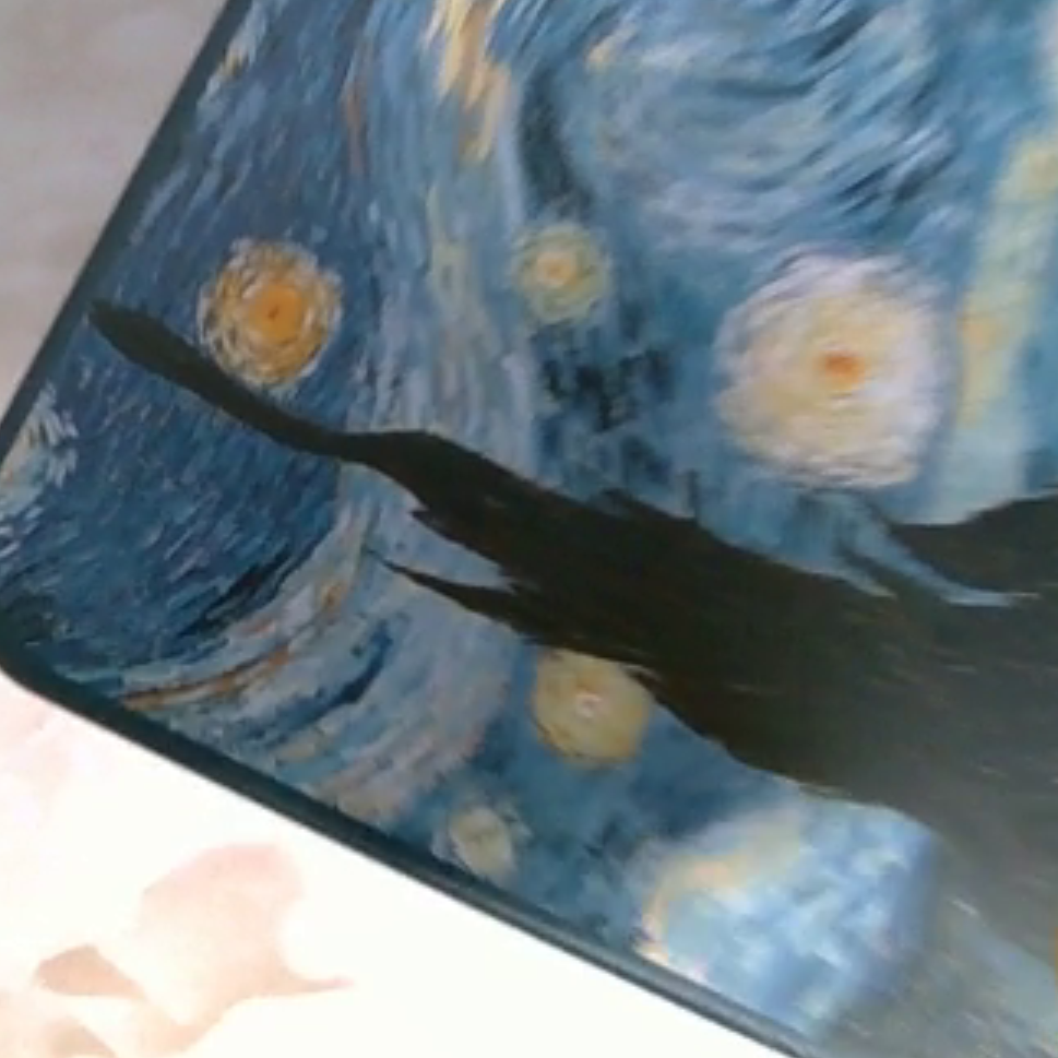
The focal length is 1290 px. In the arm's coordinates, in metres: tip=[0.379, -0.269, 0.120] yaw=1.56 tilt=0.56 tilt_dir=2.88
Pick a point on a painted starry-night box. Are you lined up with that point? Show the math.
Painted starry-night box: pixel (718, 401)
Going straight down, the gripper lands at: (379, 808)
Offset right in the image ≈ 0.032 m
Offset up in the image ≈ 0.038 m
Image right, in the arm's axes = (cos(yaw), sin(yaw)) = (cos(1.56), sin(1.56)) = (0.011, 1.000)
Image up, in the arm's axes = (-sin(yaw), cos(yaw)) = (-1.000, 0.011)
Move = offset right × image right + offset up × image up = 0.032 × (0.011, 1.000) + 0.038 × (-1.000, 0.011) = (-0.038, 0.032) m
Target = tip + move = (0.379, -0.269) + (-0.038, 0.032) = (0.341, -0.237) m
Distance to move = √((-0.038)² + 0.032²) = 0.050 m
Lined up (within 0.02 m)? 0.050 ≥ 0.02, so no
